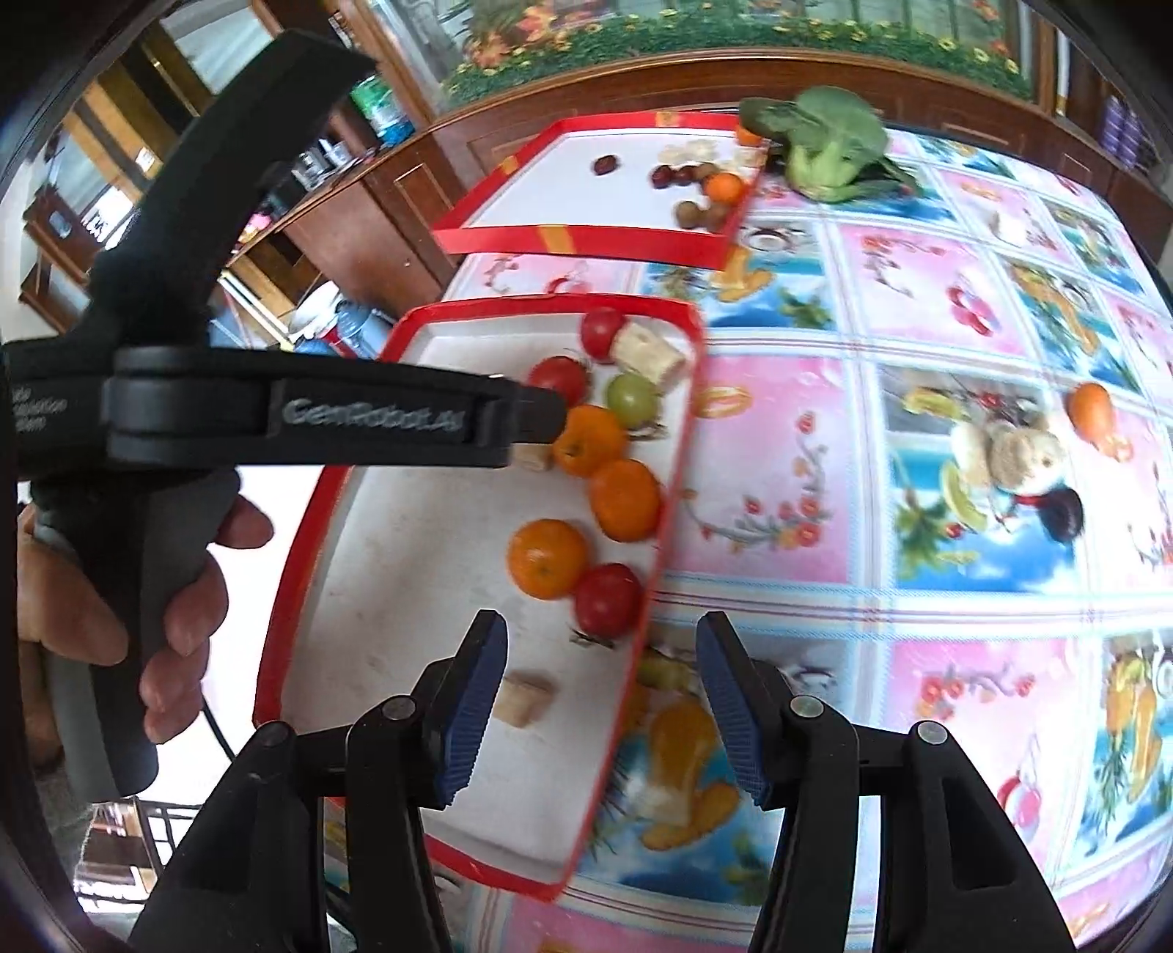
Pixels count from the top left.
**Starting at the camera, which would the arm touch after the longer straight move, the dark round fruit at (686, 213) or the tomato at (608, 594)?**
the dark round fruit

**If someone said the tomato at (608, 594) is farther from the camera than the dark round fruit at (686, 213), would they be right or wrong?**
wrong

